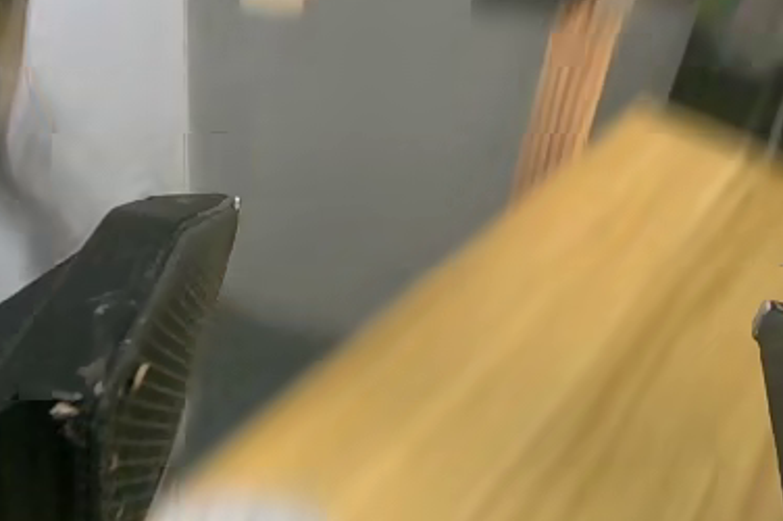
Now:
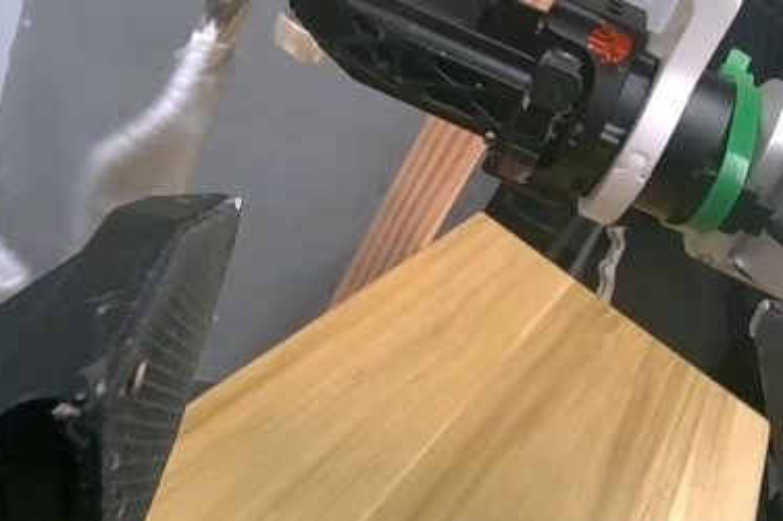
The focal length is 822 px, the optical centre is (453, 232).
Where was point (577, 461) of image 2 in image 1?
hidden
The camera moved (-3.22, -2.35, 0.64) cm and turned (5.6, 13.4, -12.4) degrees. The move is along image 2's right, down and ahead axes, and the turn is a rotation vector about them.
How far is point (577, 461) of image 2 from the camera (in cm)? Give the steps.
In image 1: hidden, so can't triangulate
Depth by eye ≈ 46.9 cm
